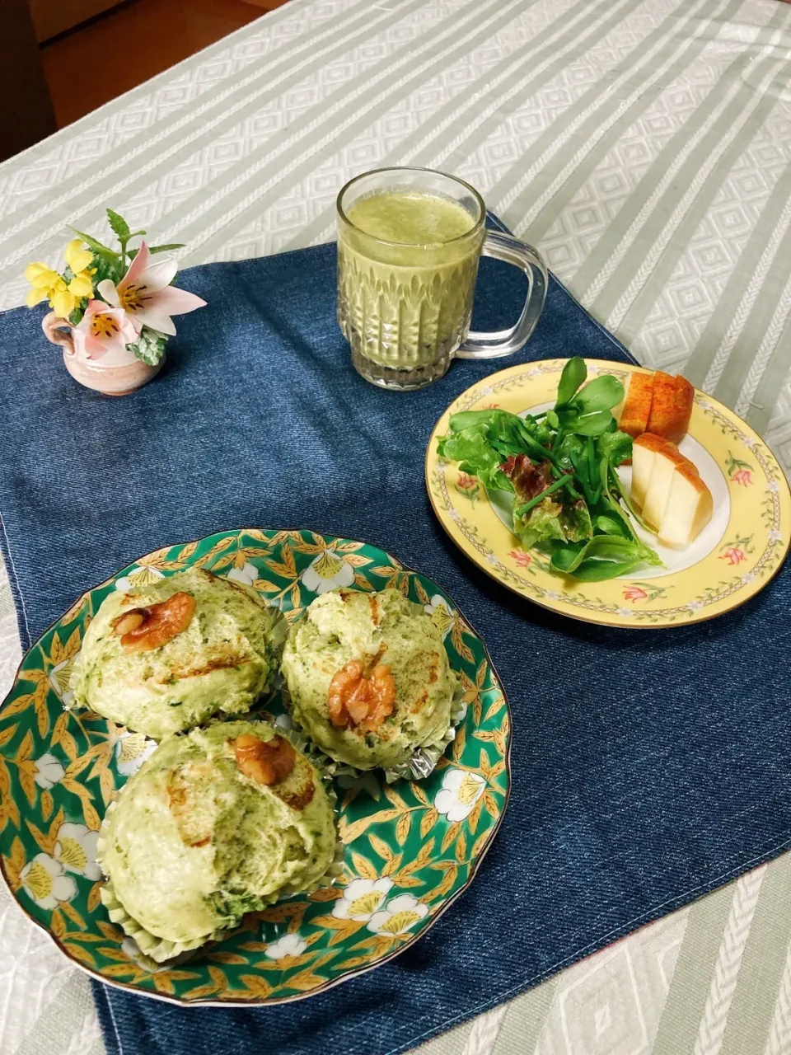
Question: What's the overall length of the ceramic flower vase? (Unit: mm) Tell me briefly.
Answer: Roughly 53 mm at its longest.

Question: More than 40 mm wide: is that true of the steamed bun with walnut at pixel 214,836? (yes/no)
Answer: yes

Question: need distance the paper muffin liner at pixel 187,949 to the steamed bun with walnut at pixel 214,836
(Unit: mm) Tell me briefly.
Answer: Around 38 mm, point to point.

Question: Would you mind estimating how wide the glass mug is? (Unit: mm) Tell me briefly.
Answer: About 95 mm.

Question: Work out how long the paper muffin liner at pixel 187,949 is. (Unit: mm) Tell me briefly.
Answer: Roughly 78 mm.

